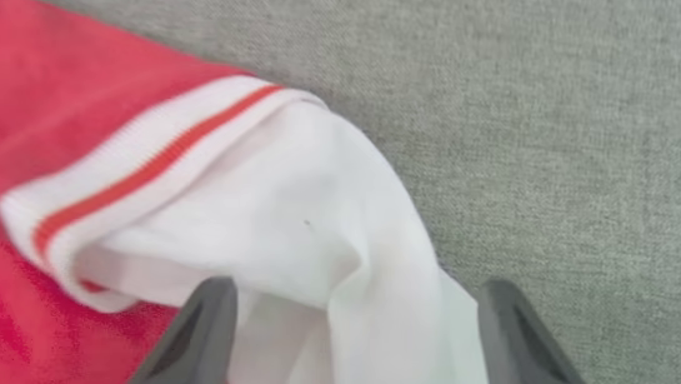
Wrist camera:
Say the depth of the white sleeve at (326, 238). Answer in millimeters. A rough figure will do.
114 mm
